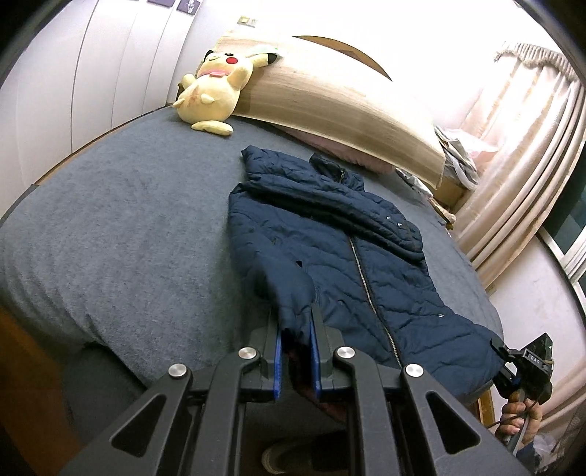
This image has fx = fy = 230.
range to the navy quilted jacket @ (330, 234): 40.7 centimetres
distance between the tan rolled mat @ (330, 92) and the grey bed @ (128, 220): 76.8 centimetres
range the spot at (215, 200) to the yellow plush toy @ (216, 92): 37.5 centimetres
the spot at (219, 130) distance from the navy quilted jacket @ (330, 234): 42.3 centimetres
estimated 3D distance, the spot at (192, 386) to the spot at (483, 266): 169.6 centimetres
viewer distance to the grey bed @ (128, 220): 25.6 centimetres
which farther the tan rolled mat @ (330, 92) or the spot at (219, 130): the tan rolled mat @ (330, 92)
